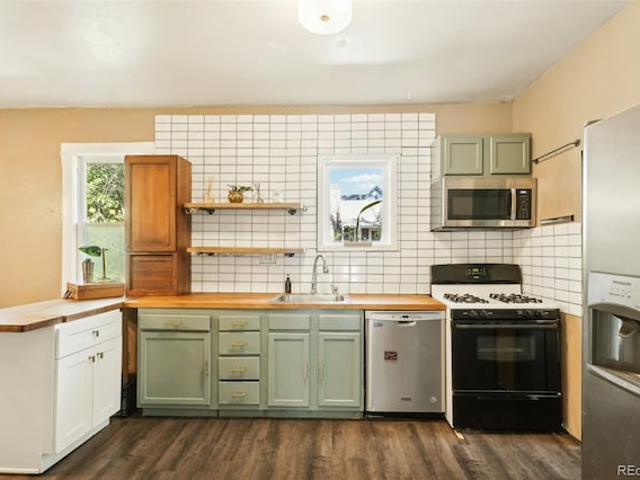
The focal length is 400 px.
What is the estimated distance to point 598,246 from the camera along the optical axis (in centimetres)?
119

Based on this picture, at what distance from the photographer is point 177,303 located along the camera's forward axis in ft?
10.1

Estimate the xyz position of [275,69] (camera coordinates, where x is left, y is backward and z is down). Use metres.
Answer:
(0.33, -2.97, -1.26)

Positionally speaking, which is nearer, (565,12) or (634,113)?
(634,113)

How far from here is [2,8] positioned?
89.9 inches

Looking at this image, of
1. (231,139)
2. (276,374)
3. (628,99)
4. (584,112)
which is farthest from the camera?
(231,139)

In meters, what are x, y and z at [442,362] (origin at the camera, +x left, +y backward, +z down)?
(-0.90, -2.92, 0.90)

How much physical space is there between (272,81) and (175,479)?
2.78 m

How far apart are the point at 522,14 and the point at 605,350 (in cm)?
194

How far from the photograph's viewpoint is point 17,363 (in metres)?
2.34

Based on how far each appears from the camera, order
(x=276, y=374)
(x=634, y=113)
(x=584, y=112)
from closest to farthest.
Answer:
(x=634, y=113), (x=584, y=112), (x=276, y=374)

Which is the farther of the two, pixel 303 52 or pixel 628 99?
pixel 303 52

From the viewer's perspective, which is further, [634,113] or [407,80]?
[407,80]

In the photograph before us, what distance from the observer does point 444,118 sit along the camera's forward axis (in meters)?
3.62

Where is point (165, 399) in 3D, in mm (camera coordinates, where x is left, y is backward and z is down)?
(1163, -3045, 1198)

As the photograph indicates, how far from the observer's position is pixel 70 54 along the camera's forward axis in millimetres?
2797

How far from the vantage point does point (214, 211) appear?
12.1ft

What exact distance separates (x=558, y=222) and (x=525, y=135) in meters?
0.83

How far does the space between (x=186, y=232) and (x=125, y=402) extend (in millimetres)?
1446

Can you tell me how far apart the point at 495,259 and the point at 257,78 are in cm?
254

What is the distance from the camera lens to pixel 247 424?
2956mm

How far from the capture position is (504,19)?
2.30 metres

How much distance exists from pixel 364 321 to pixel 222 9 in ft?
7.29
